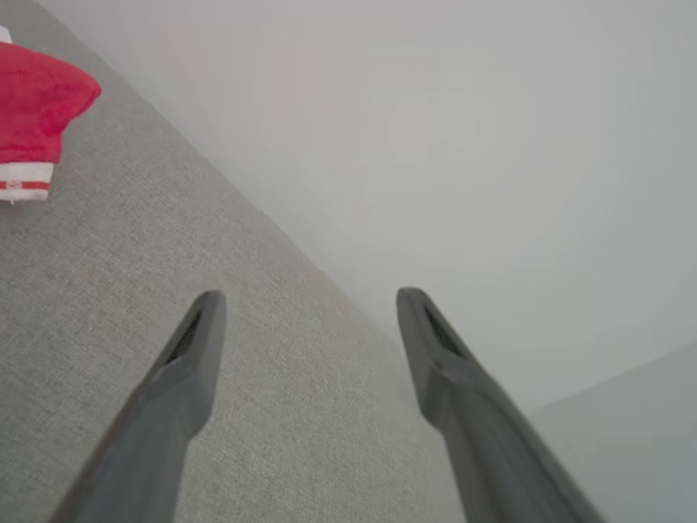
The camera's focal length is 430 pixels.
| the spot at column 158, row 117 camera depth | 0.386 metres. |
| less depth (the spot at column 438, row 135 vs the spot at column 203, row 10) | The spot at column 203, row 10. |
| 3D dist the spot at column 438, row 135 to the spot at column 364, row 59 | 0.133 metres. |
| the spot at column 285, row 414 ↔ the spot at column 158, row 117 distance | 0.291 metres. |
